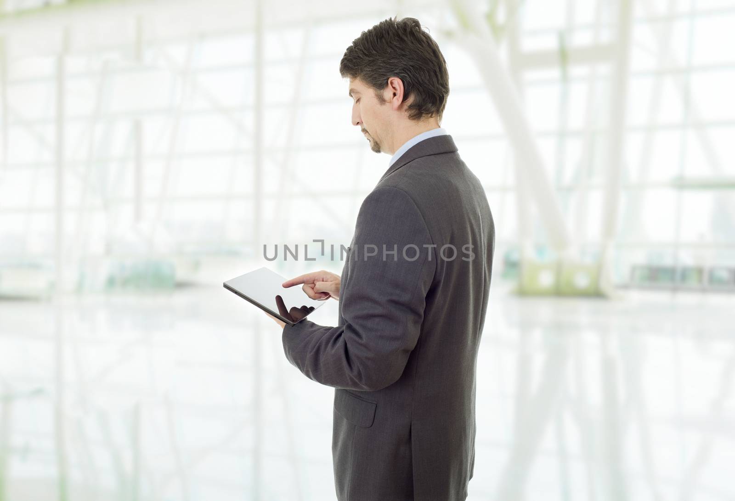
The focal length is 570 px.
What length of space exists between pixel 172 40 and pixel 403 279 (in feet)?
73.2

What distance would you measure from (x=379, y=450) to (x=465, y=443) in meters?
0.28

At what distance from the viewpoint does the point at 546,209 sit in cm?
1194

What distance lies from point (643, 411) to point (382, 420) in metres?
3.86

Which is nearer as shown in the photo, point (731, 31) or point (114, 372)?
point (114, 372)

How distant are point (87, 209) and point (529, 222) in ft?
38.8

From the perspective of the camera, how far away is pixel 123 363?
237 inches

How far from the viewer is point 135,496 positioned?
9.73 feet

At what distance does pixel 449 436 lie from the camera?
4.54 feet

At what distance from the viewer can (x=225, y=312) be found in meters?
10.3

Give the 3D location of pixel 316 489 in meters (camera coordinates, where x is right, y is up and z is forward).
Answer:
(-0.27, -1.27, 3.03)

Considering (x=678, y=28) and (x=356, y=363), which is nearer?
(x=356, y=363)

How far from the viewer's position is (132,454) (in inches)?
138

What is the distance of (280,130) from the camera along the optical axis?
20.0 m

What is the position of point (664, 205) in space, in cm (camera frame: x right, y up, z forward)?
(797, 122, 1530)

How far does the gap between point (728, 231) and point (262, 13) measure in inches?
512

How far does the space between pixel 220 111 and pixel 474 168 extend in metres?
8.70

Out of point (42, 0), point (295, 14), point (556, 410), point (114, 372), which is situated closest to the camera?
point (556, 410)

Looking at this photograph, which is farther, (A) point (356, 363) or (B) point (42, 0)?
(B) point (42, 0)

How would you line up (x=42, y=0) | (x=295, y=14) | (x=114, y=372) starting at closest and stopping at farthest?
1. (x=114, y=372)
2. (x=42, y=0)
3. (x=295, y=14)

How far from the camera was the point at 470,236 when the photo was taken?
4.37ft

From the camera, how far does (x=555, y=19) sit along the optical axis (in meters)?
17.0

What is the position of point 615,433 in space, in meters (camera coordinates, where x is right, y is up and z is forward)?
(1.71, -1.26, 3.92)
